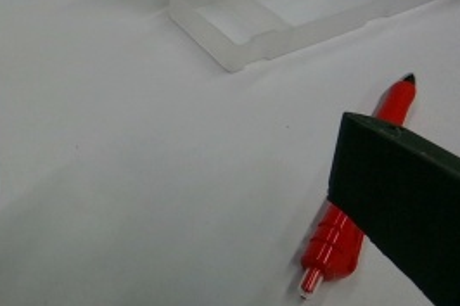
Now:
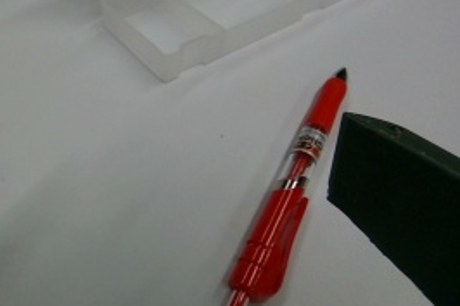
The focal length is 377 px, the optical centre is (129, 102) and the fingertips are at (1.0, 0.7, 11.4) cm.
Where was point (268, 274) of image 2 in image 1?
[343, 254]
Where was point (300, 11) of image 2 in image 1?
[364, 17]
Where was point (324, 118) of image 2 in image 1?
[394, 116]
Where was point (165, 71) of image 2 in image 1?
[231, 62]
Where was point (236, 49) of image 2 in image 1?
[301, 47]
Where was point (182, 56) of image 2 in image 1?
[249, 49]
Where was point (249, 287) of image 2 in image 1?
[325, 265]
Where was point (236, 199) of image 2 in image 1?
[304, 185]
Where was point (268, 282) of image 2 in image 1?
[343, 263]
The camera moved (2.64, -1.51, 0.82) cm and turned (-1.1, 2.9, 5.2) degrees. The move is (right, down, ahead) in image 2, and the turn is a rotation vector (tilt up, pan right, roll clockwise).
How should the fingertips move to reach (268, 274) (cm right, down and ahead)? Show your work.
In image 1: (343, 254)
Lens distortion: small
Without the rotation = (343, 254) rotated by (1.1, -2.9, -5.2) degrees = (329, 223)
Disparity in x = 329 - 268 = 61 px
Pixels from centre = 329 - 129 = 200 px
Depth = (focal length * move right - pixels from centre * move ahead) / disparity = (377 * 2.64 - 200 * 0.82) / 61 = (995.28 - 164) / 61 = 831.28 / 61 = 13.6 cm
Right of the camera = (x - centre x) * depth / focal length = (268 - 129) * 13.6 / 377 = 5.0 cm
Down from the camera = (y - centre y) * depth / focal length = (274 - 102) * 13.6 / 377 = 6.2 cm
Offset = (right, down, depth) - fingertips = (5.0, 6.2, 13.6) - (1.0, 0.7, 11.4) = (4.0, 5.5, 2.2) cm
If I closed now, would that point be between the fingertips? no
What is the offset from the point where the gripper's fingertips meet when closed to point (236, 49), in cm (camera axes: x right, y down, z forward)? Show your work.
In image 1: (301, 47)
Lens distortion: small
Without the rotation = (301, 47) rotated by (1.1, -2.9, -5.2) degrees = (273, 27)
Disparity in x = 273 - 236 = 37 px
Pixels from centre = 273 - 129 = 144 px
Depth = (focal length * move right - pixels from centre * move ahead) / disparity = (377 * 2.64 - 144 * 0.82) / 37 = (995.28 - 118.08) / 37 = 877.2 / 37 = 23.7 cm
Right of the camera = (x - centre x) * depth / focal length = (236 - 129) * 23.7 / 377 = 6.7 cm
Down from the camera = (y - centre y) * depth / focal length = (49 - 102) * 23.7 / 377 = -3.3 cm
Offset = (right, down, depth) - fingertips = (6.7, -3.3, 23.7) - (1.0, 0.7, 11.4) = (5.7, -4.0, 12.3) cm
If I closed now, would that point be between the fingertips? no
